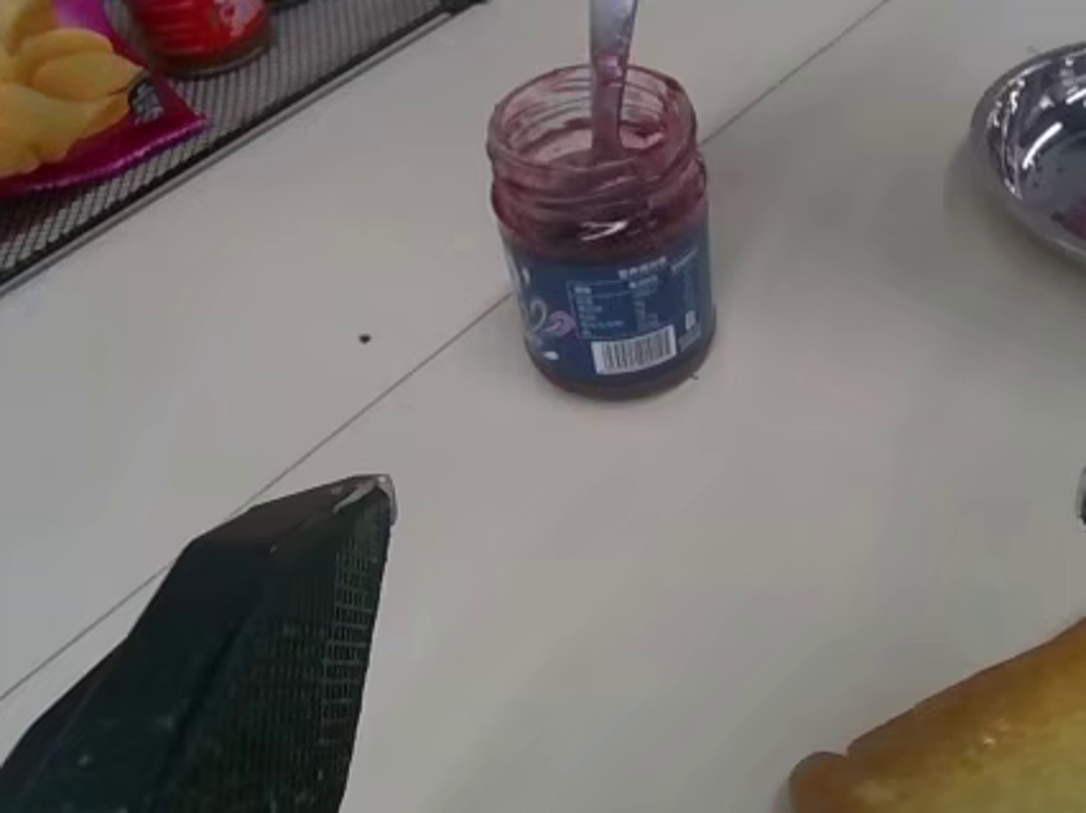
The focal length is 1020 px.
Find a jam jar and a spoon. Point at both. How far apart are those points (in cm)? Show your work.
Jam jar: pixel (597, 235), depth ~ 25.1 cm
Spoon: pixel (615, 16), depth ~ 25.0 cm
Offset in the image plane ~ 5.5 cm
Depth offset = 25.1 - 25.0 = 0.1 cm
Total distance = sqrt(offset in the image plane**2 + depth offset**2) = sqrt(5.5**2 + 0.1**2) = 5.5 cm
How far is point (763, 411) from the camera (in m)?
0.288
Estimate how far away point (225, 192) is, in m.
0.388
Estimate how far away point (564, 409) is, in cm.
29.6
